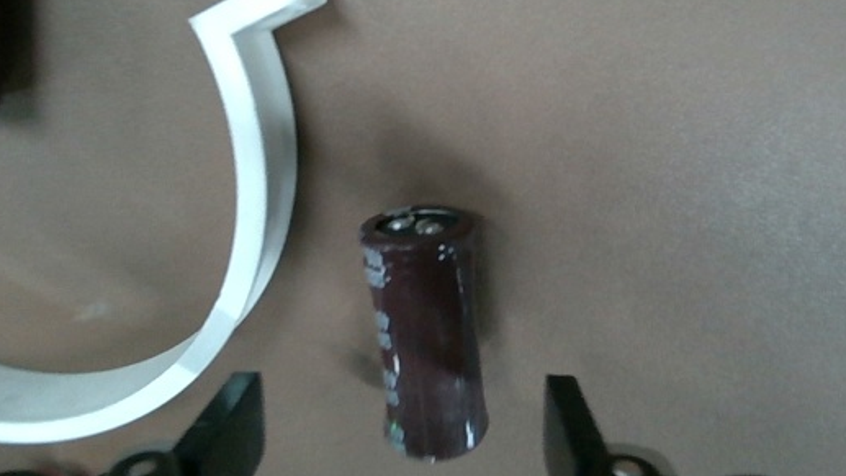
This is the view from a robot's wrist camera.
<question>How far do the arm's fingertips sit from the electrolytic capacitor in cm? Round it.</question>
<answer>3 centimetres</answer>
